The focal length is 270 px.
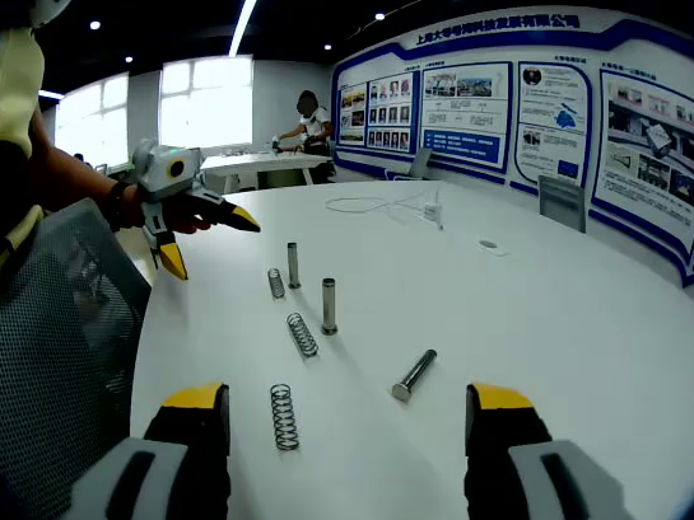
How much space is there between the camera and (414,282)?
0.357 meters

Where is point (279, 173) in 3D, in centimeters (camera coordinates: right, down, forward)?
(-74.2, -95.4, 278.9)

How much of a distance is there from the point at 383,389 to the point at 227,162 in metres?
2.577

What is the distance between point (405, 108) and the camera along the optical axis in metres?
2.878

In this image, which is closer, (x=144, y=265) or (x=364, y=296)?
(x=364, y=296)

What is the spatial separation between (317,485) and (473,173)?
105.99 inches

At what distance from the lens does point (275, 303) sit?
0.303 m

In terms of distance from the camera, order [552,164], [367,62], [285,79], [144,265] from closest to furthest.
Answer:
[552,164]
[144,265]
[367,62]
[285,79]

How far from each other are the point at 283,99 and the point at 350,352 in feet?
16.120

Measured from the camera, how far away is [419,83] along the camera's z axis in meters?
2.550

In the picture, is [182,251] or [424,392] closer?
[424,392]

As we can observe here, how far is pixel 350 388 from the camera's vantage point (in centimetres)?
20.0

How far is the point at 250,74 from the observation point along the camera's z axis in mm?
3583

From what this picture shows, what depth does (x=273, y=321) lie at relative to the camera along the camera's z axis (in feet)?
0.895

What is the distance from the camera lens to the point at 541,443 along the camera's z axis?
52 mm

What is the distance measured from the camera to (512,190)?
1.968 meters

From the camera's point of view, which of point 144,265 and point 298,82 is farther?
point 298,82

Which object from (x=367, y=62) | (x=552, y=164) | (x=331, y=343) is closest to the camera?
(x=331, y=343)

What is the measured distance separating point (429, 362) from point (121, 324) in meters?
0.341

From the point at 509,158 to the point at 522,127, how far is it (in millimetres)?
311

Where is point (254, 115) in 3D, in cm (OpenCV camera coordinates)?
(-159.0, -248.6, 392.5)

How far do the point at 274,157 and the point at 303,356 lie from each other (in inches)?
101.69

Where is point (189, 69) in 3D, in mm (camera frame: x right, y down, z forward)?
(-2637, -3200, 3052)
